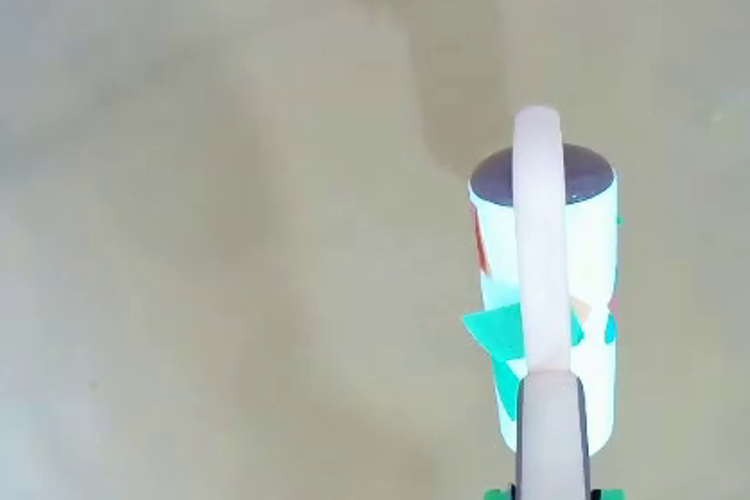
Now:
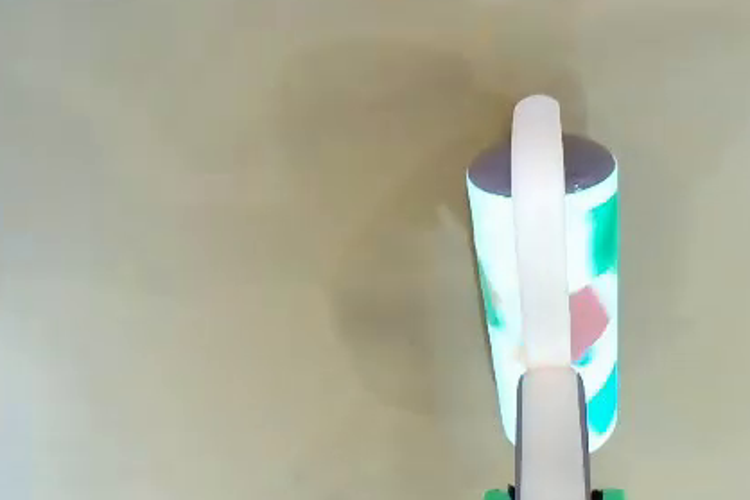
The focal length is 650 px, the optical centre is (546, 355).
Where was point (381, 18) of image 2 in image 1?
[70, 72]
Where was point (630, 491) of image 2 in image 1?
[343, 391]
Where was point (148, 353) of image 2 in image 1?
out of view
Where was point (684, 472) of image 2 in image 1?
[387, 372]
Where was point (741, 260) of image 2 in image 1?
[356, 182]
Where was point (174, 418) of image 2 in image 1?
[12, 343]
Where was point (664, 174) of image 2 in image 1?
[266, 128]
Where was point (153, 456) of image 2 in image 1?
[5, 373]
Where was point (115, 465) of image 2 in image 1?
out of view
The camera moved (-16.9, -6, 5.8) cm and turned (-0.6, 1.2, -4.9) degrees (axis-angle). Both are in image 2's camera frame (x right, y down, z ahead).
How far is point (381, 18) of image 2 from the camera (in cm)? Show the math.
Same point in image 1: (70, 72)
Lens distortion: too large to triangulate
Depth ≈ 16.0 cm
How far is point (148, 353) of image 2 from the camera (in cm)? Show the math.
Same point in image 1: out of view, so can't triangulate
Depth ≈ 19.9 cm
